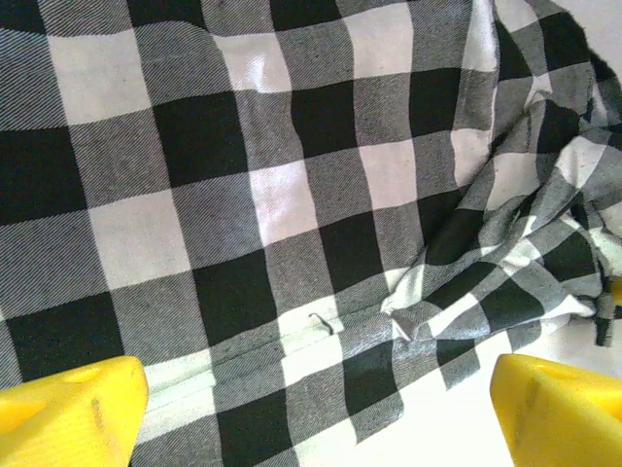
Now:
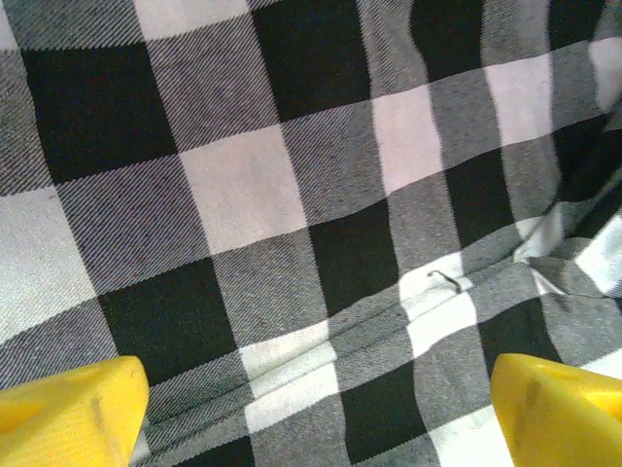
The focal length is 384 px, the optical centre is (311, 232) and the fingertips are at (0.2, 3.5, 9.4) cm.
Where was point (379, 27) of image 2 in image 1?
[256, 118]
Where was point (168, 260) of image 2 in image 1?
[70, 292]
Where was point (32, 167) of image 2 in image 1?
out of view
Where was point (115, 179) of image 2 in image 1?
[31, 227]
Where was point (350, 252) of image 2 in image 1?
[230, 292]
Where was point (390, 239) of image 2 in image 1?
[267, 283]
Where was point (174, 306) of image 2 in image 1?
[74, 332]
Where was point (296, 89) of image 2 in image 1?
[185, 163]
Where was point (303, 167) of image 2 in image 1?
[188, 222]
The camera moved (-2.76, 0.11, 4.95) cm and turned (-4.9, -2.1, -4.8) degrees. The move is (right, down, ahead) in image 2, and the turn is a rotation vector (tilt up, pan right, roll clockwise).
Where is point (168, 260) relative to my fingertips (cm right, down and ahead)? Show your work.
Match in image 1: (70, 292)
Lens distortion: too large to triangulate
Depth ≈ 13.5 cm
Right of the camera = (x - centre x) × depth / focal length = (168 - 311) × 13.5 / 384 = -5.0 cm
Down from the camera = (y - centre y) × depth / focal length = (260 - 232) × 13.5 / 384 = 1.0 cm
From the fingertips = (right, down, depth) - fingertips = (-5.0, 1.0, 13.5) - (0.2, 3.5, 9.4) = (-5.2, -2.5, 4.1) cm
Between the fingers? no
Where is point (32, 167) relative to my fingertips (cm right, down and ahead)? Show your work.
Match in image 1: out of view, so can't triangulate
Depth ≈ 11.9 cm
Right of the camera ≈ -8.8 cm
Down from the camera ≈ -2.0 cm
From the fingertips = (right, down, depth) - fingertips = (-8.8, -2.0, 11.9) - (0.2, 3.5, 9.4) = (-9.0, -5.5, 2.5) cm
Between the fingers? no
